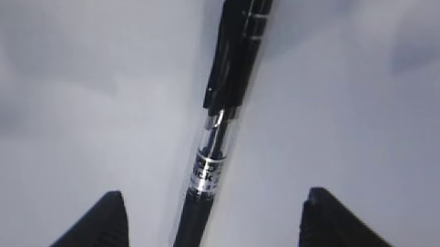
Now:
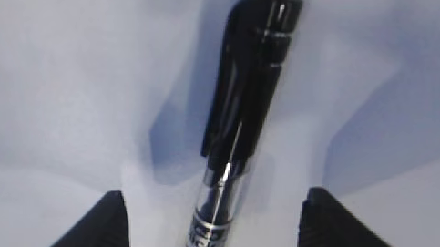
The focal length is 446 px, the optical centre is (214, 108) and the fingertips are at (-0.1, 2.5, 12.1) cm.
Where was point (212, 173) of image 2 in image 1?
[211, 119]
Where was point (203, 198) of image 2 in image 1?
[204, 140]
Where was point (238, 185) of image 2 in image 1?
[230, 128]
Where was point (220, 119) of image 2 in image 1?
[217, 77]
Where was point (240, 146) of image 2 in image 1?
[231, 97]
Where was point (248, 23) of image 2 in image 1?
[236, 8]
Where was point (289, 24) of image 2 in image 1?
[265, 8]
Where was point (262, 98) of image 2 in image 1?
[246, 62]
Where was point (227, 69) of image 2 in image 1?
[222, 44]
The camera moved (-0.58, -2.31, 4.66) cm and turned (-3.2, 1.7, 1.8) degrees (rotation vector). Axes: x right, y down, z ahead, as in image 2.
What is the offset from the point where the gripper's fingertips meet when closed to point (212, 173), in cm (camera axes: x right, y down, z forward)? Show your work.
Same point in image 1: (211, 119)
Lens distortion: small
Corrected for the turn = (211, 119) rotated by (3.2, -1.7, -1.8) degrees = (198, 94)
Disparity in y = 94 - 173 = -79 px
Pixels from centre = 94 - 108 = -14 px
Depth = (focal length × move down - pixels from centre × move ahead) / disparity = (446 × (-2.31) - (-14) × 4.66) / (-79) = (-1030.26 - (-65.24)) / (-79) = -965.02 / (-79) = 12.2 cm
Right of the camera = (x - centre x) × depth / focal length = (212 - 214) × 12.2 / 446 = -0.1 cm
Down from the camera = (y - centre y) × depth / focal length = (173 - 108) × 12.2 / 446 = 1.8 cm
From the fingertips = (right, down, depth) - fingertips = (-0.1, 1.8, 12.2) - (-0.1, 2.5, 12.1) = (0.0, -0.7, 0.1) cm
Between the fingers? yes
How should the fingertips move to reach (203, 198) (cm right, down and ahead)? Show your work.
Same point in image 1: (204, 140)
Lens distortion: small
Corrected for the turn = (204, 140) rotated by (3.2, -1.7, -1.8) degrees = (191, 116)
Disparity in y = 116 - 198 = -82 px
Pixels from centre = 116 - 108 = 8 px
Depth = (focal length × move down - pixels from centre × move ahead) / disparity = (446 × (-2.31) - 8 × 4.66) / (-82) = (-1030.26 - 37.28) / (-82) = -1067.54 / (-82) = 13.0 cm
Right of the camera = (x - centre x) × depth / focal length = (203 - 214) × 13.0 / 446 = -0.3 cm
Down from the camera = (y - centre y) × depth / focal length = (198 - 108) × 13.0 / 446 = 2.6 cm
From the fingertips = (right, down, depth) - fingertips = (-0.3, 2.6, 13.0) - (-0.1, 2.5, 12.1) = (-0.2, 0.1, 0.9) cm
Between the fingers? maybe
